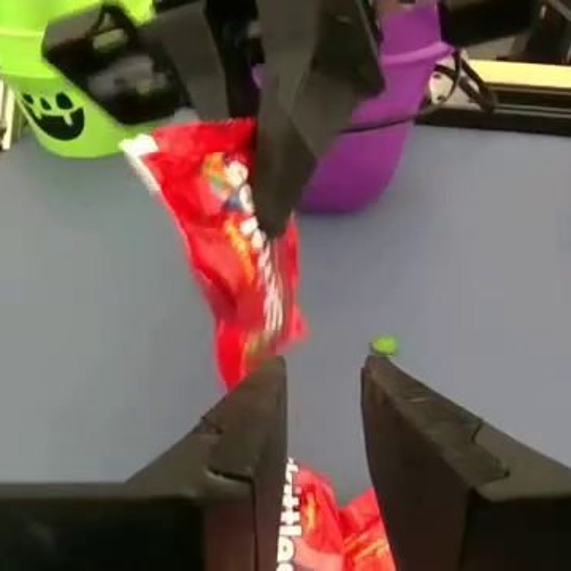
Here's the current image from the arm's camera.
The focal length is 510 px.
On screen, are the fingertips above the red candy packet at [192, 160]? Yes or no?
no
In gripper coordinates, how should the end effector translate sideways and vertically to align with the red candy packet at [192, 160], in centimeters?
left by 3.4 cm; up by 3.9 cm
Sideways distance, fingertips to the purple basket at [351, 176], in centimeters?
right by 4.1 cm
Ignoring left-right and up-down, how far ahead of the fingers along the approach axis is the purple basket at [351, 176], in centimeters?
27.9 cm
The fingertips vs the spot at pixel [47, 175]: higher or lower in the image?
lower
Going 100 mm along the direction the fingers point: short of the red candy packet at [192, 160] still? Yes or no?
no
